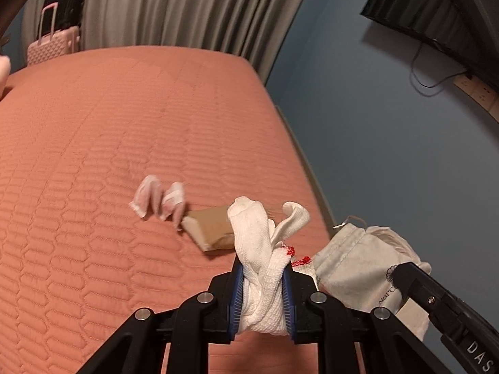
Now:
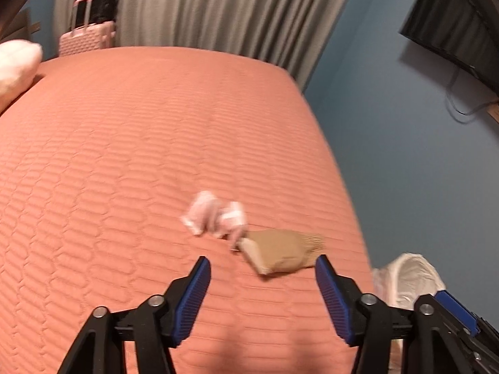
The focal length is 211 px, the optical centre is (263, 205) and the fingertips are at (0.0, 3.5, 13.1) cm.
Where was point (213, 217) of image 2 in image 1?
[156, 200]
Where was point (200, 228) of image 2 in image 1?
[144, 211]
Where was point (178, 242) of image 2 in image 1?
[127, 226]
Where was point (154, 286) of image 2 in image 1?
[105, 270]
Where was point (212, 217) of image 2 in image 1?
[155, 199]
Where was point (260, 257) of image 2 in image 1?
[201, 234]
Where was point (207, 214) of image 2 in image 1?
[149, 197]
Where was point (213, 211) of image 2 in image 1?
[155, 194]
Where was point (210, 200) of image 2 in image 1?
[151, 183]
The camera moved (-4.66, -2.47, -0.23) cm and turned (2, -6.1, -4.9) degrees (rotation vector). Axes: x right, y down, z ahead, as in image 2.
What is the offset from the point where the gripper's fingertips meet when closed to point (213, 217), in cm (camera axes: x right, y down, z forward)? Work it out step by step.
Same point in image 1: (156, 200)
Lens distortion: too large to triangulate
Depth: about 26.6 cm
Right of the camera: about -6.5 cm
Down from the camera: about 1.6 cm
Offset = (right, down, depth) - fingertips = (-6.5, 1.6, 26.6) - (0.0, 3.5, 13.1) = (-6.5, -1.9, 13.5) cm
Between the fingers? no
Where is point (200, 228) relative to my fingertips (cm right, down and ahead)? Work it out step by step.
Same point in image 1: (144, 211)
Lens distortion: too large to triangulate
Depth: about 26.4 cm
Right of the camera: about -8.2 cm
Down from the camera: about 3.1 cm
Offset = (right, down, depth) - fingertips = (-8.2, 3.1, 26.4) - (0.0, 3.5, 13.1) = (-8.2, -0.4, 13.3) cm
Between the fingers? no
